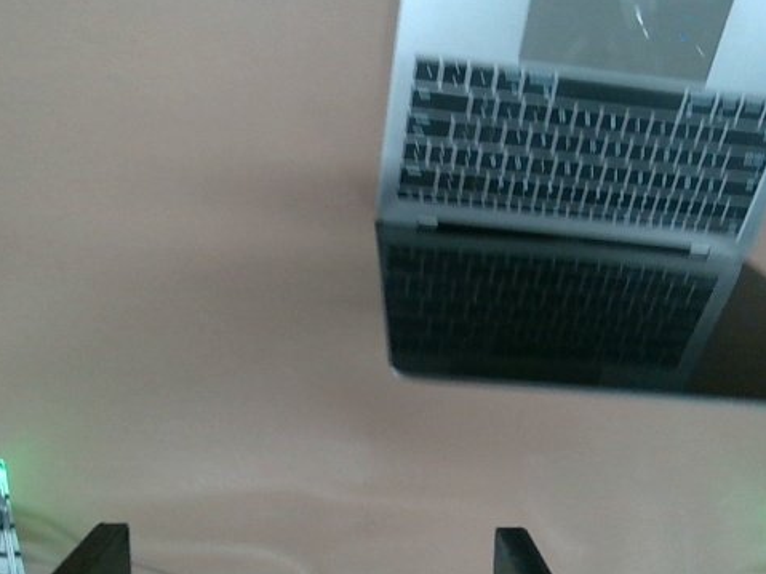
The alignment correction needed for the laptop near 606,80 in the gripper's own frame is 18.7 centimeters to the right and 19.5 centimeters up.
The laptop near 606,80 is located 39.3 centimeters from the end effector's fingertips.
